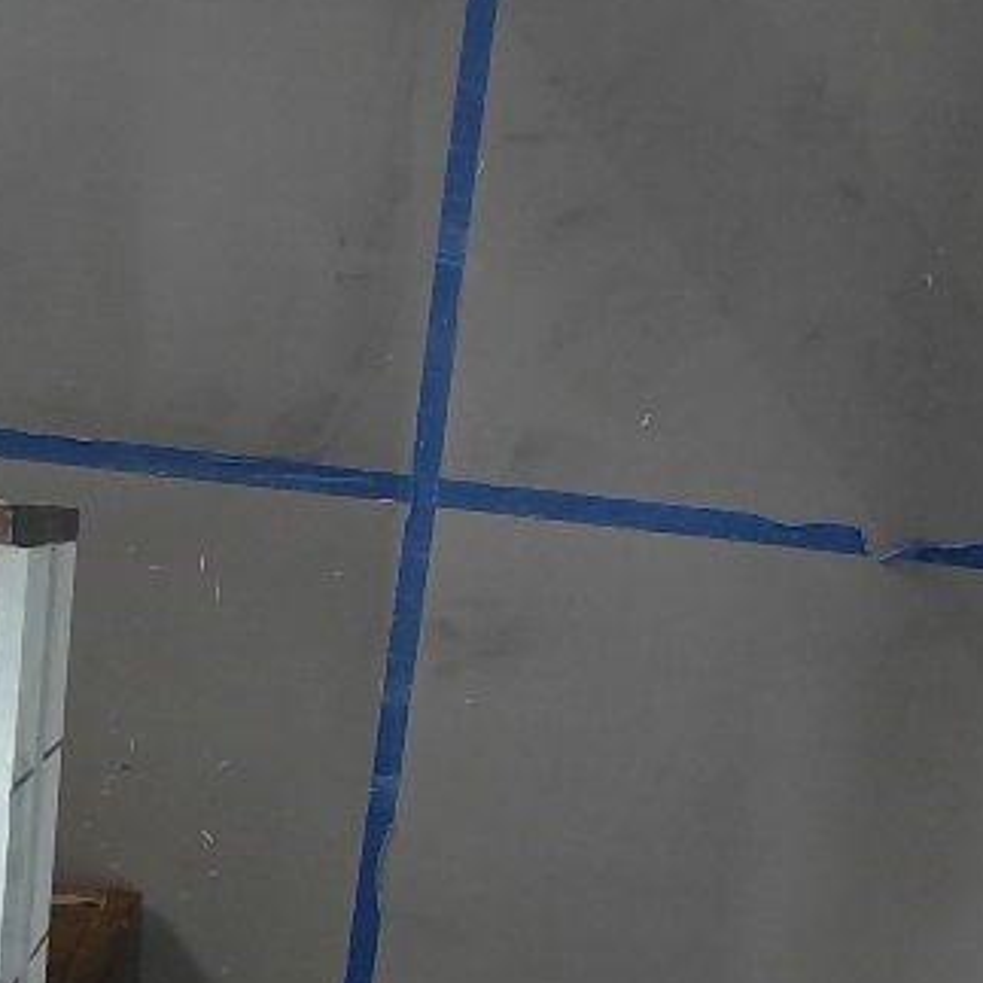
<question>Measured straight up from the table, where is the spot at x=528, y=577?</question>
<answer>0 mm</answer>
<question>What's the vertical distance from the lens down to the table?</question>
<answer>485 mm</answer>
